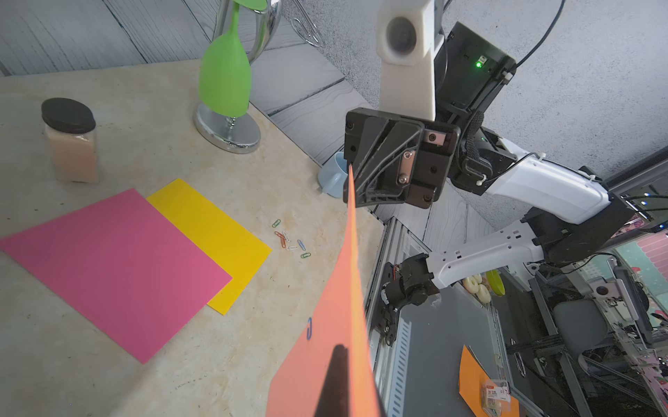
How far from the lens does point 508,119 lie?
1.932ft

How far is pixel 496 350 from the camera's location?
0.789 metres

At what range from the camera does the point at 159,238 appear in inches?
14.19

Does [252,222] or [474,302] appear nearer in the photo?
[252,222]

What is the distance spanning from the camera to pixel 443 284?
490mm

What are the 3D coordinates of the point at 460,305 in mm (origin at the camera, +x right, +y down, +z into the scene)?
(402, 269, 796)

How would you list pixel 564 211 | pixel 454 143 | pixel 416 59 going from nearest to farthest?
1. pixel 416 59
2. pixel 454 143
3. pixel 564 211

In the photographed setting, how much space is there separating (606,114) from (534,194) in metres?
0.433

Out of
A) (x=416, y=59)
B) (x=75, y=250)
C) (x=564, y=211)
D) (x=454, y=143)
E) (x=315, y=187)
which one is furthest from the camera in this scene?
(x=315, y=187)

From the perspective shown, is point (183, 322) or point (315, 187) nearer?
point (183, 322)

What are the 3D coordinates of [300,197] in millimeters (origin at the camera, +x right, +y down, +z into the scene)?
(-106, -55, 596)

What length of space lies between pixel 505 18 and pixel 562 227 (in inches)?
16.88

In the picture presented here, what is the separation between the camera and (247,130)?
57.1cm

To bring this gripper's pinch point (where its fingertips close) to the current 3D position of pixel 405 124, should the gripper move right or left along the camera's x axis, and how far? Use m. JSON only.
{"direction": "right", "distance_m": 0.048}

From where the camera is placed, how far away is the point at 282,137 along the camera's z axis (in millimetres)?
679

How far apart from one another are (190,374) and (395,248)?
56.5 centimetres

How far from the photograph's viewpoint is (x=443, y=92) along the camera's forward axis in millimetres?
227

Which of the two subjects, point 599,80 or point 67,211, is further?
point 599,80

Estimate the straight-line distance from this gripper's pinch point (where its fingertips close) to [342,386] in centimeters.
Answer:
2.6

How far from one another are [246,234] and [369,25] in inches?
21.43

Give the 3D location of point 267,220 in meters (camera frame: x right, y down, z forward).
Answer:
(-0.160, 0.000, 0.498)

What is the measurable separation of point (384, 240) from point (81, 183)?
2.134 feet

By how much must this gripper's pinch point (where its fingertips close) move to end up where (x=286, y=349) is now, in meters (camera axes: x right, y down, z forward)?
(-0.095, 0.151, 0.297)

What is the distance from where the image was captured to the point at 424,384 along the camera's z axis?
528mm

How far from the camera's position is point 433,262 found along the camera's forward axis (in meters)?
0.497

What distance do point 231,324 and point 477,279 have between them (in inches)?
35.58

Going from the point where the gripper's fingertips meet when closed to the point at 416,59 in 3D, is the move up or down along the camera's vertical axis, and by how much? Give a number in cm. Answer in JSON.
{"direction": "up", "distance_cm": 15.1}
